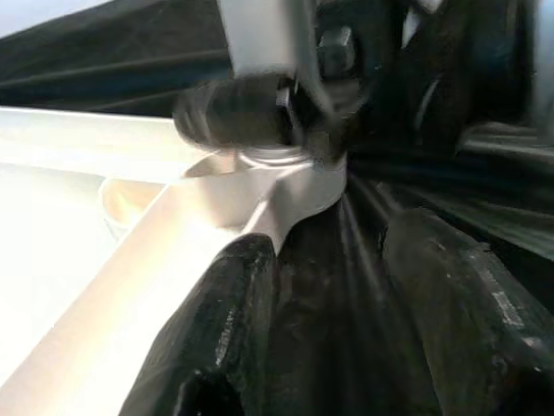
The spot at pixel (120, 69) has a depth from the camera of 354 millimeters.
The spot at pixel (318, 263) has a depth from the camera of 186 millimeters.
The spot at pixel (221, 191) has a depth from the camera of 179 millimeters.
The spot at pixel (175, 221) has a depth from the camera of 183 millimeters.
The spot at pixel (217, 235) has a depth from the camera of 188 millimeters.
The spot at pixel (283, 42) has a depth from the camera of 141 millimeters.
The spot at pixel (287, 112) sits 120 millimeters from the camera.
